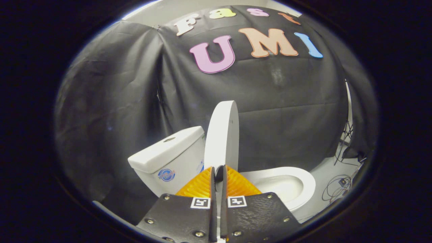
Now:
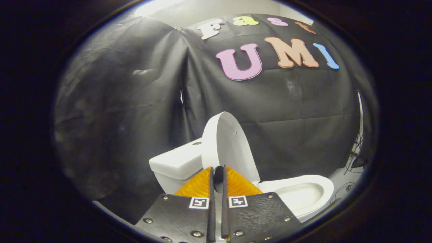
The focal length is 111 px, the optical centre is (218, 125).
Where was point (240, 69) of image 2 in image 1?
[213, 61]
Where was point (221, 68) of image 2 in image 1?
[195, 62]
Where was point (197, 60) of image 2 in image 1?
[172, 56]
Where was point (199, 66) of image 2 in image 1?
[174, 62]
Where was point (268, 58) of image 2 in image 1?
[241, 49]
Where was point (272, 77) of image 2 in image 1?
[246, 67]
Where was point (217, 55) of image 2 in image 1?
[191, 50]
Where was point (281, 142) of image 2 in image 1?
[258, 132]
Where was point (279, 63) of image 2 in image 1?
[253, 53]
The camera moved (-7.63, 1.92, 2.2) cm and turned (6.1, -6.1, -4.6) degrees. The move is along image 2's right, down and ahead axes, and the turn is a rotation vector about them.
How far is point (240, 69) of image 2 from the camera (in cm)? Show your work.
Match in image 1: (213, 61)
Lens distortion: too large to triangulate
Depth by eye ≈ 64.2 cm
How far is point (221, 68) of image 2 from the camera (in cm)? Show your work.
Match in image 1: (195, 62)
Lens distortion: too large to triangulate
Depth by eye ≈ 69.9 cm
